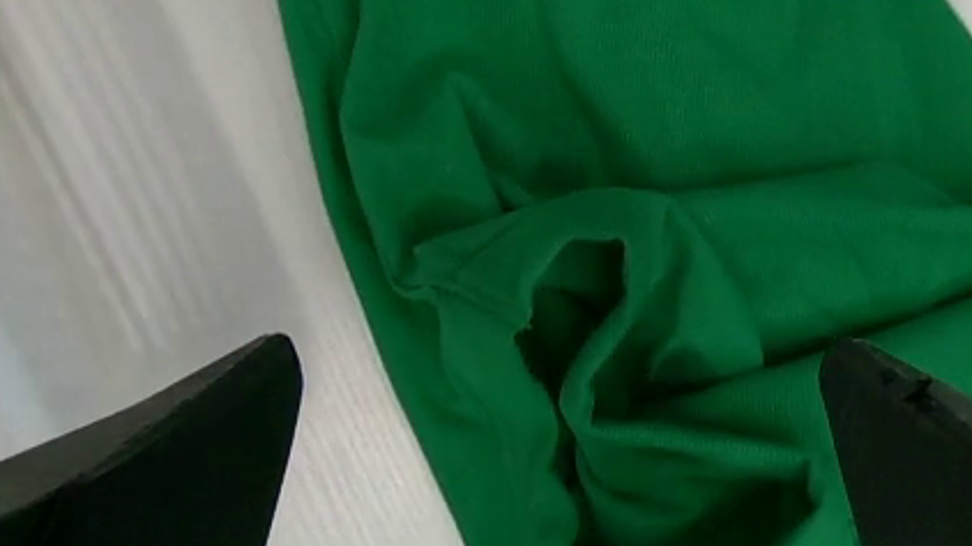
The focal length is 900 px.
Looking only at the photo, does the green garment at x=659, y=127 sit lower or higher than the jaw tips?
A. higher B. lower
A
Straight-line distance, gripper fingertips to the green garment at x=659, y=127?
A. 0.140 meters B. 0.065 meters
A
